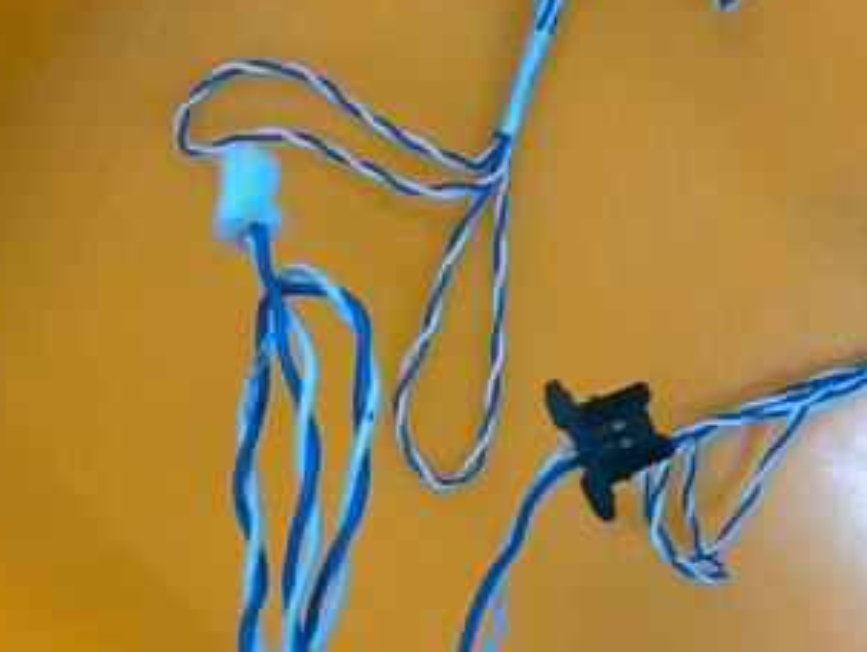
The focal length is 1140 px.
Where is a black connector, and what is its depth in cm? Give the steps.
Location: (598, 420)
Edges: (575, 454), (652, 421)
Span in pixels = √((652 - 575)² + (454 - 421)²) = 84 px
True span ≈ 1.7 cm
Depth = focal length · true span / span in pixels = 1140 · 1.7 / 84 = 23.1 cm
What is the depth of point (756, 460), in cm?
23.5
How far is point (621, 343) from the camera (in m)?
0.231
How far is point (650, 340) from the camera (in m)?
0.230
